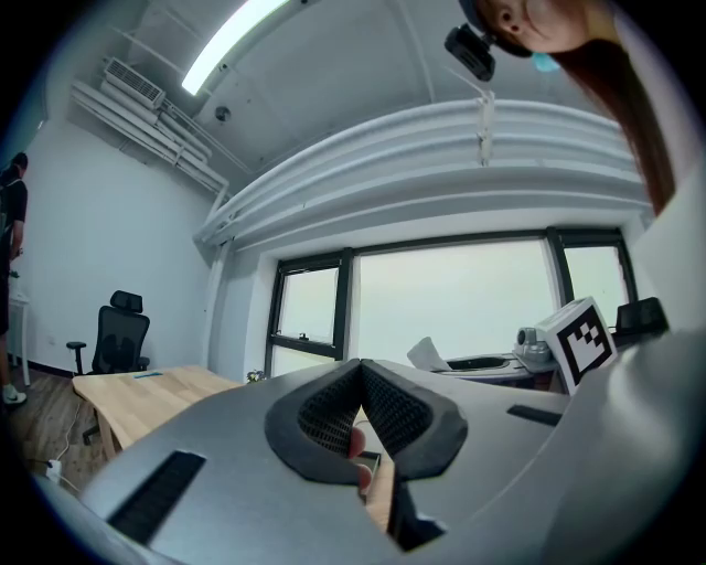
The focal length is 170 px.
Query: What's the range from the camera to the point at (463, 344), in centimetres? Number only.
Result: 101
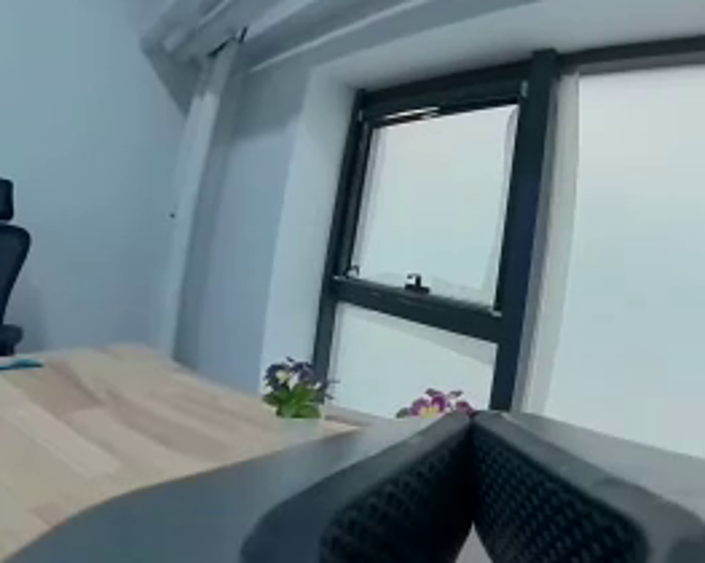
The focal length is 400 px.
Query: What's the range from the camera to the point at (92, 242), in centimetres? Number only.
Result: 216
